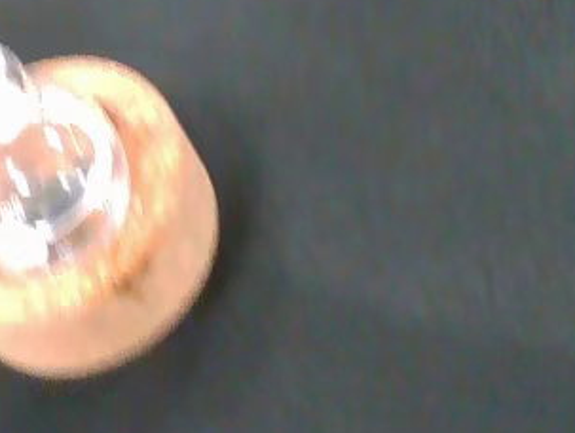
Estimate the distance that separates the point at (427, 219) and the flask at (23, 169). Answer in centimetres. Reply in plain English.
Going straight from the point at (427, 219) to the flask at (23, 169) covers 10.5cm.
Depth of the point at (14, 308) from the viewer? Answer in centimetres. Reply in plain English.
Measured from the camera, the point at (14, 308) is 28.0cm away.
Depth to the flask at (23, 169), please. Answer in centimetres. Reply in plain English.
The range from the camera to the flask at (23, 169) is 26.7cm.
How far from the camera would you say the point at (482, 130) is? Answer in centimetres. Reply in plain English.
The depth at the point at (482, 130) is 31.4cm.
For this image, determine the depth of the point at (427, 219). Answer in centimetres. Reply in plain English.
The depth of the point at (427, 219) is 30.4cm.
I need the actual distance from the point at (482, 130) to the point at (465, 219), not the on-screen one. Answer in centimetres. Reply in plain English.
distance from the point at (482, 130) to the point at (465, 219) is roughly 2.8cm
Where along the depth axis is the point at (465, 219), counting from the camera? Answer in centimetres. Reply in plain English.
The point at (465, 219) sits 30.1cm from the camera.
